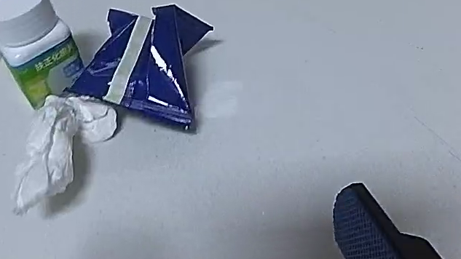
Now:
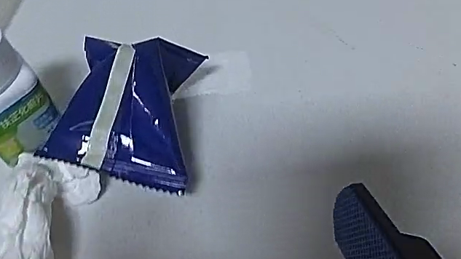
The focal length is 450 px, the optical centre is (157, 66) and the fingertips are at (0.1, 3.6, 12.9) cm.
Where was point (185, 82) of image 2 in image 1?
[194, 47]
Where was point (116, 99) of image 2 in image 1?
[135, 54]
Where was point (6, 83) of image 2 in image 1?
[43, 32]
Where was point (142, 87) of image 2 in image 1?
[158, 43]
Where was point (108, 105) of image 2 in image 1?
[127, 58]
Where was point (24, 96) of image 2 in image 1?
[58, 44]
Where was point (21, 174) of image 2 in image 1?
[49, 109]
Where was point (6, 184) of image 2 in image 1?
[35, 117]
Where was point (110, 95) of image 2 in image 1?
[130, 51]
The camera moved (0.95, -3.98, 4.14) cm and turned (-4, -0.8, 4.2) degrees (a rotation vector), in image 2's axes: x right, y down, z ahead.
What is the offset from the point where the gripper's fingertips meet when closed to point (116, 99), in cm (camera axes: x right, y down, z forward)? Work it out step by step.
In image 1: (135, 54)
Lens distortion: small
With the camera's turn undone = (135, 54) rotated by (4, 0.8, -4.2) degrees = (139, 24)
Parallax in y = 24 - 99 = -75 px
Pixels from centre = 24 - 66 = -42 px
Depth = (focal length × move down - pixels from centre × move ahead) / parallax = (450 × (-3.98) - (-42) × 4.14) / (-75) = (-1791 - (-173.88)) / (-75) = -1617.12 / (-75) = 21.6 cm
Right of the camera = (x - centre x) × depth / focal length = (116 - 157) × 21.6 / 450 = -2.0 cm
Down from the camera = (y - centre y) × depth / focal length = (99 - 66) × 21.6 / 450 = 1.6 cm
Offset = (right, down, depth) - fingertips = (-2.0, 1.6, 21.6) - (0.1, 3.6, 12.9) = (-2.1, -2.0, 8.7) cm
Between the fingers? no
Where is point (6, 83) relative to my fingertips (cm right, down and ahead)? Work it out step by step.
In image 1: (43, 32)
Lens distortion: small
With the camera's turn undone = (43, 32) rotated by (4, 0.8, -4.2) degrees = (46, 9)
Parallax in y = 9 - 83 = -74 px
Pixels from centre = 9 - 66 = -57 px
Depth = (focal length × move down - pixels from centre × move ahead) / parallax = (450 × (-3.98) - (-57) × 4.14) / (-74) = (-1791 - (-235.98)) / (-74) = -1555.02 / (-74) = 21.0 cm
Right of the camera ≈ -7.3 cm
Down from the camera ≈ 0.8 cm
Offset = (right, down, depth) - fingertips = (-7.3, 0.8, 21.0) - (0.1, 3.6, 12.9) = (-7.4, -2.8, 8.1) cm
Between the fingers? no
